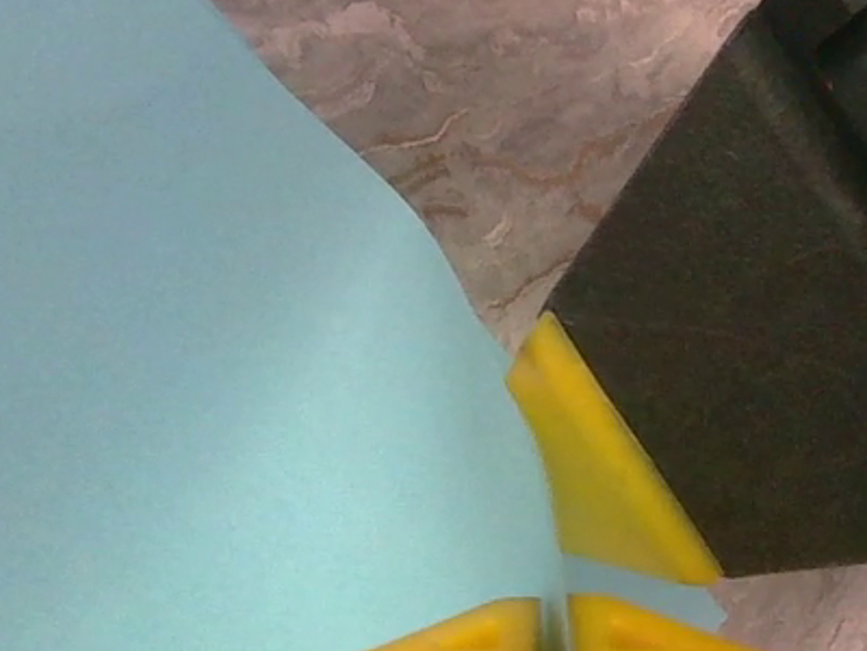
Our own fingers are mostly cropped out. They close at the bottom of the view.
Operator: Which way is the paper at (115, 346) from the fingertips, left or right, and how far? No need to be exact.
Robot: Left by 0.07 meters.
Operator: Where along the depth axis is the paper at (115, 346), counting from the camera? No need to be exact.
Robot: ~0.13 meters.
